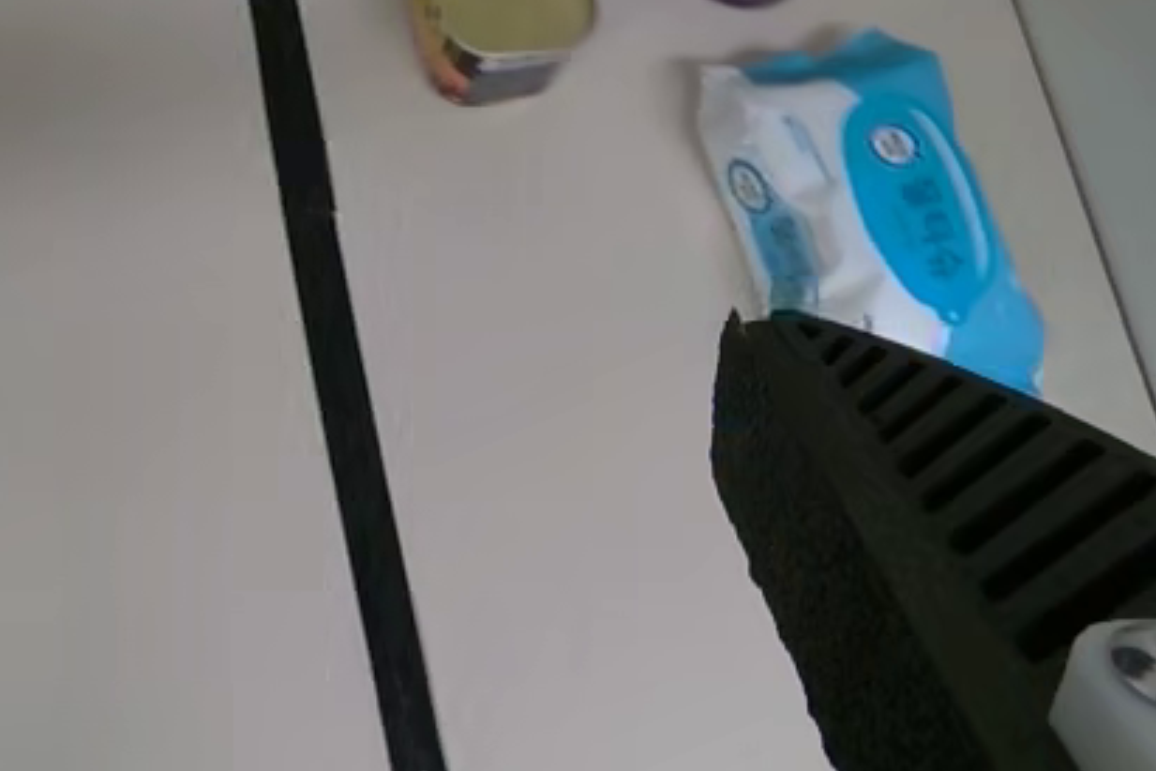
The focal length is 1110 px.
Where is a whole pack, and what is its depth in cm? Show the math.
Pixel: (890, 209)
Edges: (750, 271), (982, 195)
Size in pixels = √((982 - 750)² + (271 - 195)²) = 244 px
Real size ≈ 8.3 cm
Depth = focal length · real size / size in pixels = 1110 · 8.3 / 244 = 37.8 cm
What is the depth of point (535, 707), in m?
0.370
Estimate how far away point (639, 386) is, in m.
0.404
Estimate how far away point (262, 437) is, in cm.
38.2
